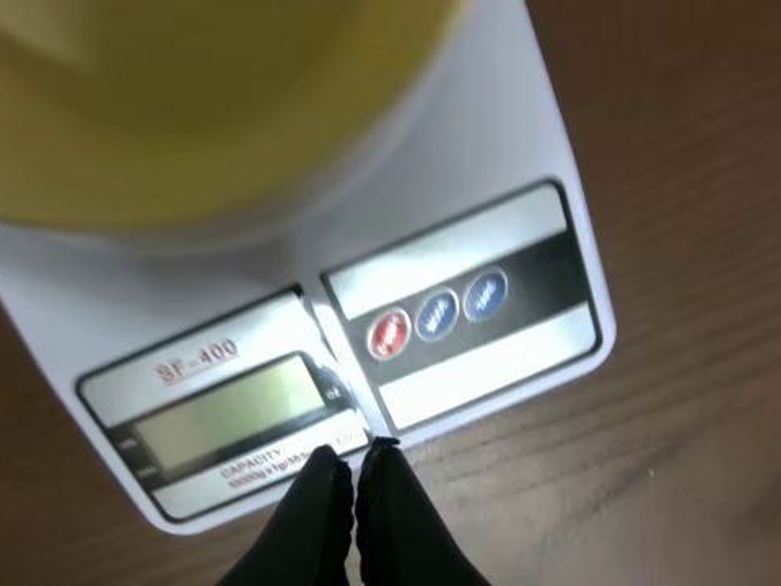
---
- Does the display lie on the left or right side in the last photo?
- left
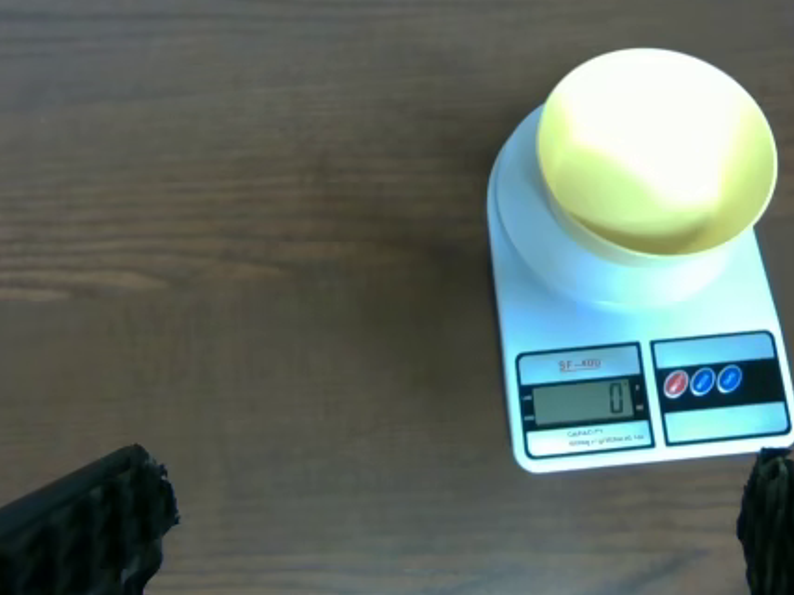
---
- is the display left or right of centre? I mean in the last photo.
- right
